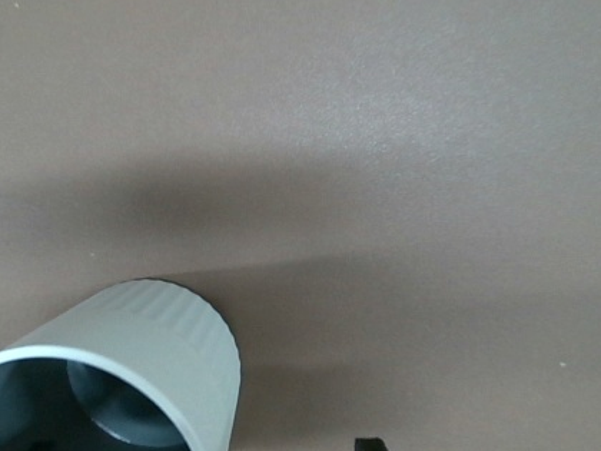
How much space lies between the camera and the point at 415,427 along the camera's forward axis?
23.4 centimetres

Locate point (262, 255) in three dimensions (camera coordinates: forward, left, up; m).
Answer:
(0.226, 0.016, -0.012)

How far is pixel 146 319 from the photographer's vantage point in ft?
0.579

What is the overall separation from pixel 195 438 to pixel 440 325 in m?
0.123

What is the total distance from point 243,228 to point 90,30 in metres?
0.099

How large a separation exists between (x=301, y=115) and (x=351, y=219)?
0.045m

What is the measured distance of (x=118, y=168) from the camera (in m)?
0.221

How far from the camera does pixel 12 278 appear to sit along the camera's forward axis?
226mm

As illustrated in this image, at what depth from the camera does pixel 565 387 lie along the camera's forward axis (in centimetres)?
23.2

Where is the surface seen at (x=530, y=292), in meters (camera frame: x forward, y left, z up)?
(0.228, -0.090, -0.027)

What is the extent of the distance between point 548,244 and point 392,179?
6.6cm

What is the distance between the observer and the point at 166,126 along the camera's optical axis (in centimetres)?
21.9

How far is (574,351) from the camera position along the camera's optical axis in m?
0.230

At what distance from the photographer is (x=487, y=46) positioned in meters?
0.217

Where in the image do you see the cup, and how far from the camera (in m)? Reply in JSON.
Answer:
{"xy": [158, 331], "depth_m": 0.172}

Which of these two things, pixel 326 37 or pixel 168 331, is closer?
pixel 168 331
